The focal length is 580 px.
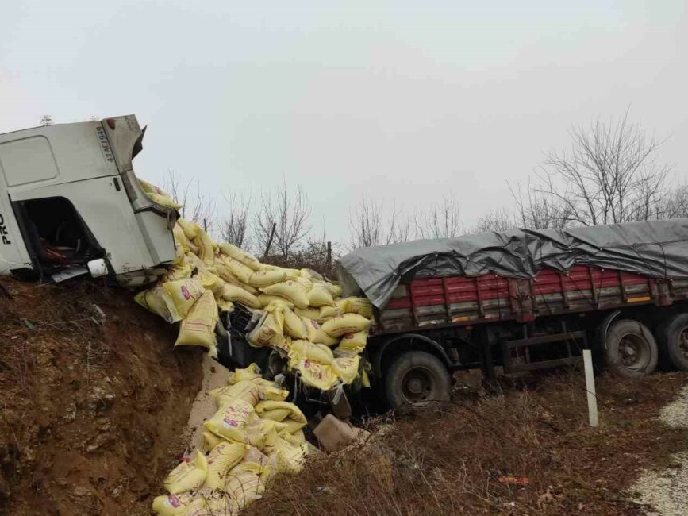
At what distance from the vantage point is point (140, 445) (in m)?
5.04

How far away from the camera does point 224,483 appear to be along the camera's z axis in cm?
485

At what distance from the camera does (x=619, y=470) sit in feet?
15.8

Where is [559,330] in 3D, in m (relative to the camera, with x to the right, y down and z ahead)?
(3.22, 1.09, 8.90)

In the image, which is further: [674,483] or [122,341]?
[122,341]

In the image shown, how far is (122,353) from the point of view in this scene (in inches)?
216

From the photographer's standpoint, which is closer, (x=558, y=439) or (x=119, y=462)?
(x=119, y=462)

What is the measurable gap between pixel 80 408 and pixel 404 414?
161 inches

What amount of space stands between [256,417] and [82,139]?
337cm

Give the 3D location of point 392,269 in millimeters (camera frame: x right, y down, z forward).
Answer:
(619, 149, 7560)

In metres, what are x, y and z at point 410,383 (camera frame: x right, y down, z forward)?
(0.88, 1.67, 7.83)

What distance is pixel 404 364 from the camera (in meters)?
7.71

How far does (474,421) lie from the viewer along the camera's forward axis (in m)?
5.94

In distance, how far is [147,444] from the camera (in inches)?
201

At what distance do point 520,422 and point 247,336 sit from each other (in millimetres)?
3092

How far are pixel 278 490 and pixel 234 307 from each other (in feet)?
8.83

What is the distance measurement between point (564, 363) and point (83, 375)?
21.6ft

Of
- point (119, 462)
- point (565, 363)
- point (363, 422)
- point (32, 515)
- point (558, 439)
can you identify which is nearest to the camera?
point (32, 515)

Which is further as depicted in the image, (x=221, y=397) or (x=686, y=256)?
(x=686, y=256)

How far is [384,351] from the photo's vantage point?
25.5ft

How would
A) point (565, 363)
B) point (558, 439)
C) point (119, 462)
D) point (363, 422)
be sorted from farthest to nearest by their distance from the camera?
point (565, 363) → point (363, 422) → point (558, 439) → point (119, 462)

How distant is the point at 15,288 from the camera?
5387mm

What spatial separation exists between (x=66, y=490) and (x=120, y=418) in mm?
784
